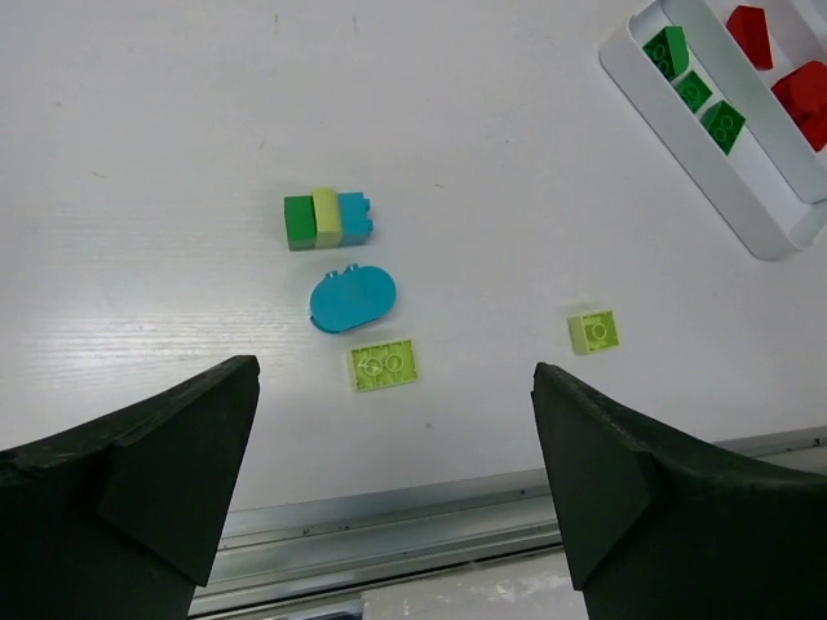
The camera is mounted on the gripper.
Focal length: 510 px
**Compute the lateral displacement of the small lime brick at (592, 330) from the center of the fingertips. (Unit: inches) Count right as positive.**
+6.0

